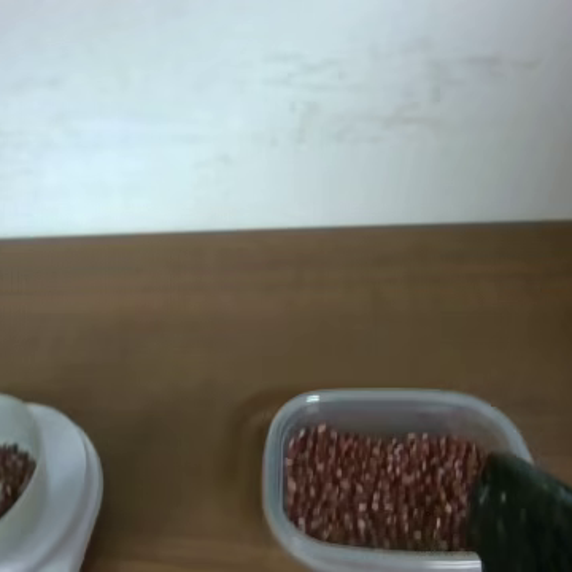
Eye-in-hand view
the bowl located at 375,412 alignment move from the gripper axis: 101 mm to the right and 165 mm down
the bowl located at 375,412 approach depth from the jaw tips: 227 mm
